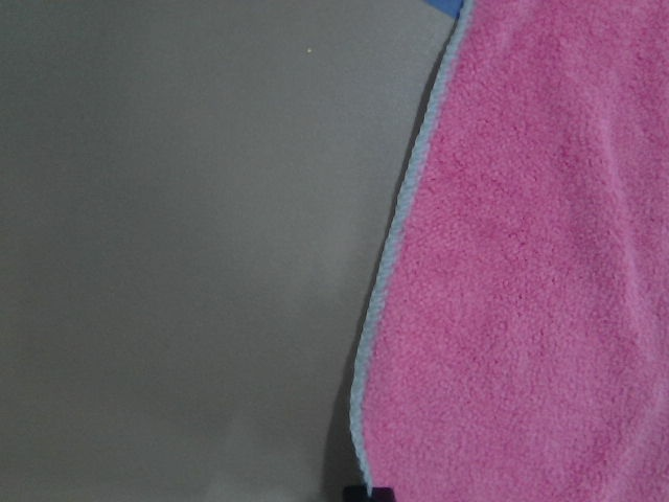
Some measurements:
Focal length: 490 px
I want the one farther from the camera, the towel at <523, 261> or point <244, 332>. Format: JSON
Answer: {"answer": "towel at <523, 261>"}
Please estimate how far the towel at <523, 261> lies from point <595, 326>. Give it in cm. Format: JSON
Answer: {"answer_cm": 4.0}
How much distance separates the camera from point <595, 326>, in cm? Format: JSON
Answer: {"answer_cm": 18.9}
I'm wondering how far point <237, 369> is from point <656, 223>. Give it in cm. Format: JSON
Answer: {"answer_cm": 17.7}
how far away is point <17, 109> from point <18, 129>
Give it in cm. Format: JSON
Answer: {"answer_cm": 0.6}
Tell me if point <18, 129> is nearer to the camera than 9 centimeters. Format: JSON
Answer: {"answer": false}
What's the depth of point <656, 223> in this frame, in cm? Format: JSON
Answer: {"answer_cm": 19.9}
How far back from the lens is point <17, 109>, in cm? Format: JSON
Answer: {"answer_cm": 14.4}
